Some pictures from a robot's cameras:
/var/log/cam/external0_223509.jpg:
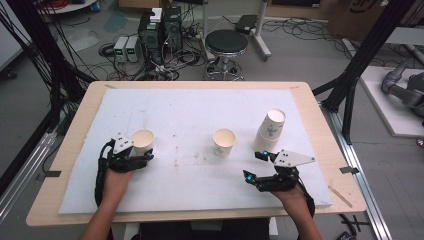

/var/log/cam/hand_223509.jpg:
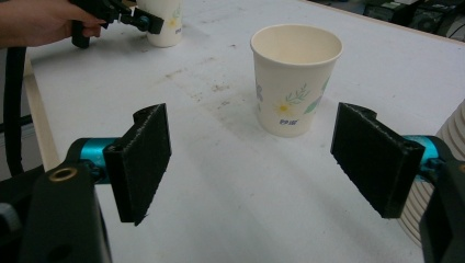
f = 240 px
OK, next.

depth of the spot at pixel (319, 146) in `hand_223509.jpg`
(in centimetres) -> 21.3cm
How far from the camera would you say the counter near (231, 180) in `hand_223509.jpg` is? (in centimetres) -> 19.0cm
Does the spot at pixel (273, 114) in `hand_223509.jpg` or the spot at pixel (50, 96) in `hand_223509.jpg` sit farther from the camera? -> The spot at pixel (50, 96) in `hand_223509.jpg`
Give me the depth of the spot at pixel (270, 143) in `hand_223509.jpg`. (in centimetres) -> 21.8cm
